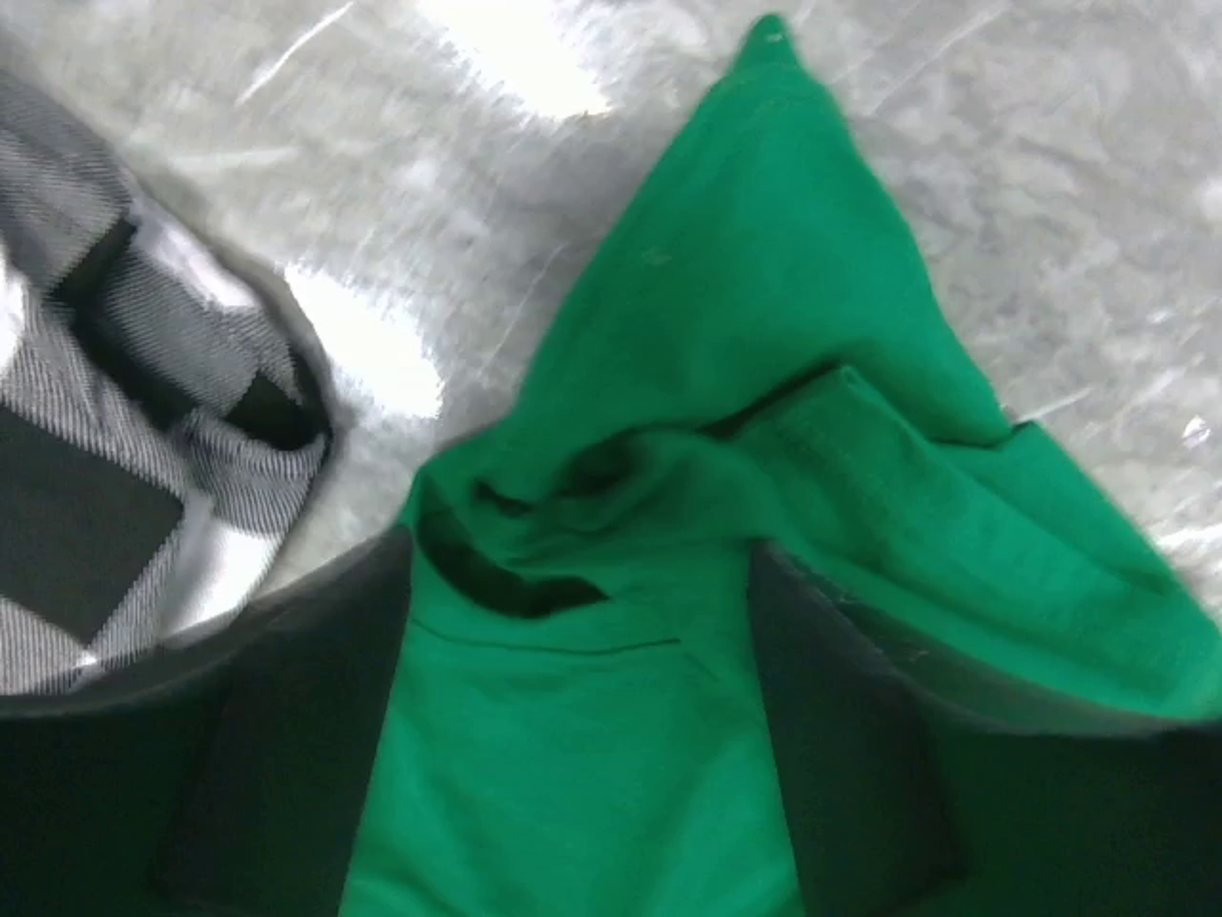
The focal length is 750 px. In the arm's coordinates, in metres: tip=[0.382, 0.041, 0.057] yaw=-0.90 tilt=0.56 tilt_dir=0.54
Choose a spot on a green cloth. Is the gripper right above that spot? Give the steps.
Green cloth: pixel (749, 373)
Spot straight below the gripper: (574, 496)
Gap right in the image ≈ 0.038 m
Gap up in the image ≈ 0.031 m
Image right, in the arm's axes = (cos(yaw), sin(yaw)) = (cos(-0.90), sin(-0.90)) = (0.622, -0.783)
Image up, in the arm's axes = (-sin(yaw), cos(yaw)) = (0.783, 0.622)
Move = gap right × image right + gap up × image up = 0.038 × (0.622, -0.783) + 0.031 × (0.783, 0.622) = (0.048, -0.010) m
Goal = tip + move = (0.382, 0.041) + (0.048, -0.010) = (0.430, 0.031) m
Length of the move = √(0.048² + (-0.010)²) = 0.049 m
Lined up (within 0.02 m)? 0.049 ≥ 0.02, so no
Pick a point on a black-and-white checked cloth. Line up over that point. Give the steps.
Black-and-white checked cloth: pixel (163, 425)
Spot straight below the gripper: (574, 496)
Gap right in the image ≈ -0.085 m
Gap up in the image ≈ 0.023 m
Image right, in the arm's axes = (cos(yaw), sin(yaw)) = (cos(-0.90), sin(-0.90)) = (0.622, -0.783)
Image up, in the arm's axes = (-sin(yaw), cos(yaw)) = (0.783, 0.622)
Move = gap right × image right + gap up × image up = -0.085 × (0.622, -0.783) + 0.023 × (0.783, 0.622) = (-0.035, 0.081) m
Goal = tip + move = (0.382, 0.041) + (-0.035, 0.081) = (0.347, 0.122) m
Length of the move = √((-0.035)² + 0.081²) = 0.088 m
Lined up before moving (within 0.02 m)? 0.088 ≥ 0.02, so no
